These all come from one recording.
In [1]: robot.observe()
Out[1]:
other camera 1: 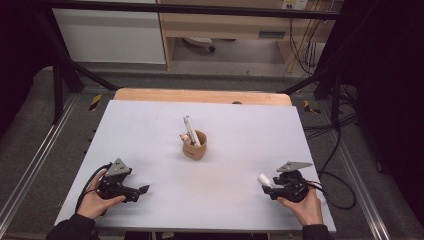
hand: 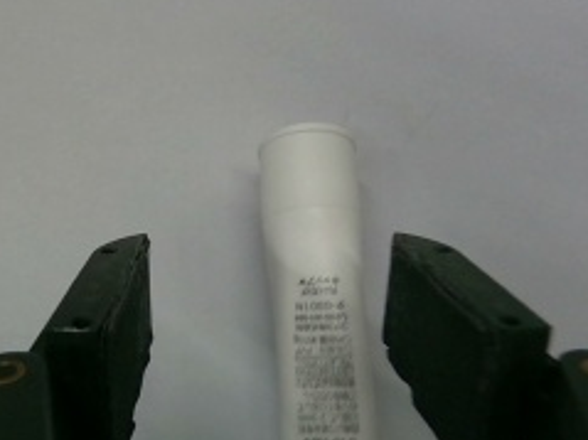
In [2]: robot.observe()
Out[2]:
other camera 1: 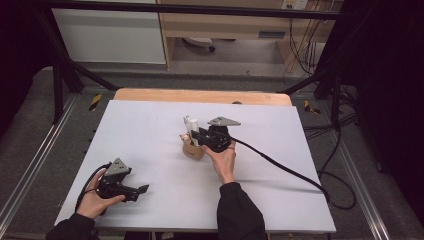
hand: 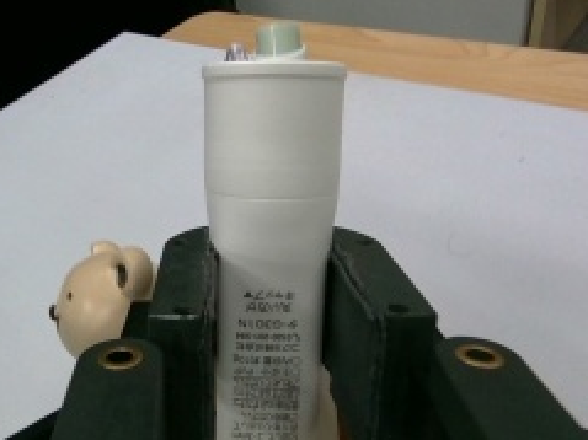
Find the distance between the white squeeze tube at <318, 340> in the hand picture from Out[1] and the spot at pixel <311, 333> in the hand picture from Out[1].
0.2 cm
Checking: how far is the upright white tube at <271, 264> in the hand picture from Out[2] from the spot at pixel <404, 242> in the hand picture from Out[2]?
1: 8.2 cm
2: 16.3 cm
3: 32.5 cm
2
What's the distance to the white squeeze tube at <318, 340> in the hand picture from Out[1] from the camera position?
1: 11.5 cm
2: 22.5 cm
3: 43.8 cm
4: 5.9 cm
1
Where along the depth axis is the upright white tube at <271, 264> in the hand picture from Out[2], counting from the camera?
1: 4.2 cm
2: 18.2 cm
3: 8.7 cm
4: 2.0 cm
3
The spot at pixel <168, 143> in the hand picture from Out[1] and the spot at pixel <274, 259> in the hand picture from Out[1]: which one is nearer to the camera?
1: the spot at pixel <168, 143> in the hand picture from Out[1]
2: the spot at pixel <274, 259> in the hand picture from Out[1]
2
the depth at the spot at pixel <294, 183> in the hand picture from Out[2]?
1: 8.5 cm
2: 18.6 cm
1
